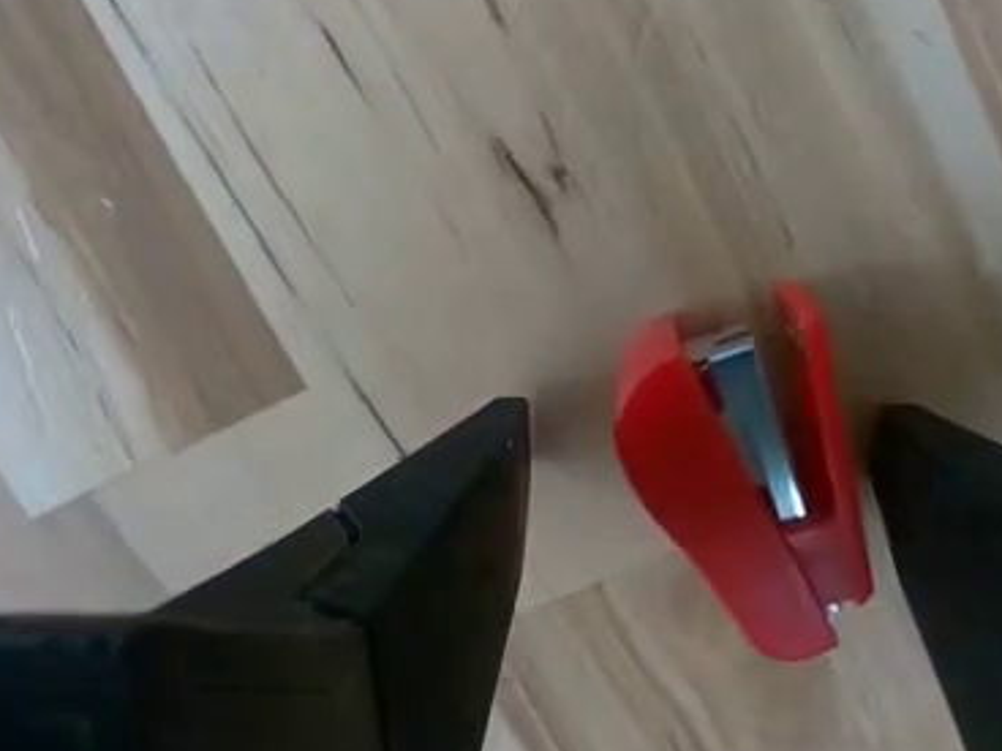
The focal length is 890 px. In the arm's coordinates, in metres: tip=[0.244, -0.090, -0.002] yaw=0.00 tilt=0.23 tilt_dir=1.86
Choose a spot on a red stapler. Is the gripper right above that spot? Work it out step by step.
Red stapler: at (747, 469)
Going straight down, the gripper lands at: (711, 459)
Offset right in the picture ~ 0.003 m
Offset up in the picture ~ 0.003 m
Picture right, in the arm's axes = (cos(yaw), sin(yaw)) = (cos(0.00), sin(0.00)) = (1.000, 0.000)
Picture up, in the arm's axes = (-sin(yaw), cos(yaw)) = (0.000, 1.000)
Move = offset right * picture right + offset up * picture up = 0.003 * (1.000, 0.000) + 0.003 * (0.000, 1.000) = (0.003, 0.003) m
New position = tip + move = (0.244, -0.090) + (0.003, 0.003) = (0.247, -0.087) m
Length of the move = sqrt(0.003**2 + 0.003**2) = 0.004 m
Lined up (within 0.02 m)? 0.004 < 0.02, so yes
